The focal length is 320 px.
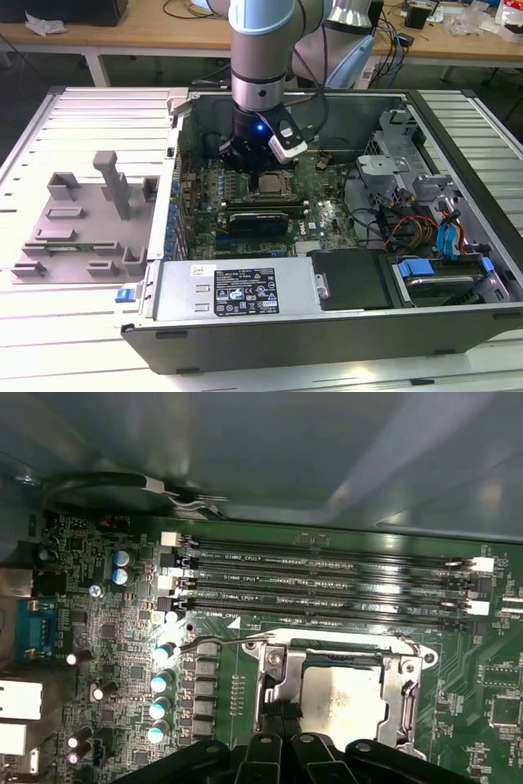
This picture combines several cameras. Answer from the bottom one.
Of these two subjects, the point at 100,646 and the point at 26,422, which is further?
the point at 100,646

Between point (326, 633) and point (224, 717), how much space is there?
7.0 centimetres

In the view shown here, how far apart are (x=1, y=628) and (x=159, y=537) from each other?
0.084 m

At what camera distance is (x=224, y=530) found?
0.549 feet

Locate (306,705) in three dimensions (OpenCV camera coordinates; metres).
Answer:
(0.023, 0.057, 0.163)

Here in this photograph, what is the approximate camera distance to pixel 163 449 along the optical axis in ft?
0.311

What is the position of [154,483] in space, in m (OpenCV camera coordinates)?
(-0.041, -0.042, 0.123)

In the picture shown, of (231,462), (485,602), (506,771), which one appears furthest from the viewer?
(506,771)

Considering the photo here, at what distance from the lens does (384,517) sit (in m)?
0.141

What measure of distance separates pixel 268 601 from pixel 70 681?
0.364 ft

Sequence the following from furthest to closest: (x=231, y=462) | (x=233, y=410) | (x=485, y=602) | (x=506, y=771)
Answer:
(x=506, y=771) > (x=485, y=602) > (x=231, y=462) > (x=233, y=410)

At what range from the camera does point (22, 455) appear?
9.9cm

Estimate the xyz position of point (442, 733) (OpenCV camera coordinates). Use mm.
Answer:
(98, 77, 173)

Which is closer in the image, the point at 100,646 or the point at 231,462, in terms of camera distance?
the point at 231,462

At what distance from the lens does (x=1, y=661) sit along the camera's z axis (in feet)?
0.491

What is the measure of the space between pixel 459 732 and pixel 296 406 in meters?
0.186

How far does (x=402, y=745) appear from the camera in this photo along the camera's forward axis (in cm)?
16.6

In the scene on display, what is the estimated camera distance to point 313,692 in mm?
163

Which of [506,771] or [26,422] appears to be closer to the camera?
[26,422]

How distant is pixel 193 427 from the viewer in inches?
3.13

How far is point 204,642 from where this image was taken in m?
0.164

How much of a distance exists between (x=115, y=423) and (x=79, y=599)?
0.117m

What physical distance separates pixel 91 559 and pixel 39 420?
3.92 inches
